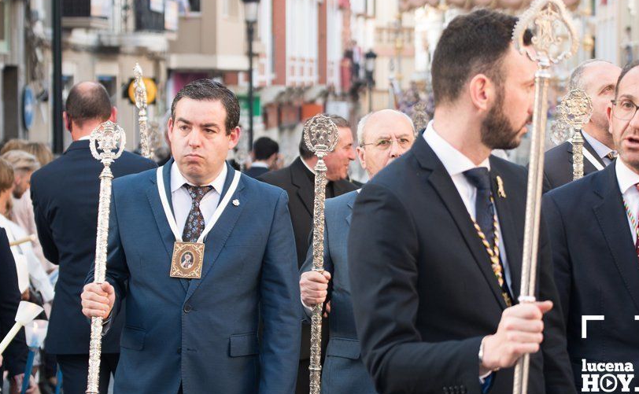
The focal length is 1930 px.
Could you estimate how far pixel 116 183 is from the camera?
7.79 m

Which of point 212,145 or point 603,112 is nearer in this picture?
point 212,145

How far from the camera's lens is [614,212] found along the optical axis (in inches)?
273

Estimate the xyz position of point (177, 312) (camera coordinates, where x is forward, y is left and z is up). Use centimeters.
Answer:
(735, 54, -44)

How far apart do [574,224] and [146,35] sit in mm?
31909

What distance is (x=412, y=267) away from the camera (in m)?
5.07

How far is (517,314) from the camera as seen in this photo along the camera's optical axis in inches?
185

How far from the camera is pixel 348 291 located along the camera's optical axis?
330 inches

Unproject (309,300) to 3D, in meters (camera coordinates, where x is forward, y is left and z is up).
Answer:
(8.50, 0.04, -0.46)

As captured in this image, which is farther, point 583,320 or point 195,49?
point 195,49

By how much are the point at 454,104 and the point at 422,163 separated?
0.18m

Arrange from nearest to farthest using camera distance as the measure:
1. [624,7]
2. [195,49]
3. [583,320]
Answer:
[583,320], [195,49], [624,7]

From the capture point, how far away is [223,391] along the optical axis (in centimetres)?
743

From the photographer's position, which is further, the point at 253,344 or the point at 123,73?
the point at 123,73

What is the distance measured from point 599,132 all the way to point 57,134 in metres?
12.6

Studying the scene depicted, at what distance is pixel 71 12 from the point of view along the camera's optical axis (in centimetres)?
3329

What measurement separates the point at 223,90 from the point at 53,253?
267cm

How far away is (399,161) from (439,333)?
1.76ft

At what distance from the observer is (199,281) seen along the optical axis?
7.36m

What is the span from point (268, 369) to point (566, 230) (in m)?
1.33

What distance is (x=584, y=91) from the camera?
9.77m

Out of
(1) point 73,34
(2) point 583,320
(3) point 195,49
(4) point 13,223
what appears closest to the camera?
(2) point 583,320

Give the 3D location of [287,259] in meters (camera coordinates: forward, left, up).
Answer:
(7.66, 0.13, -0.25)
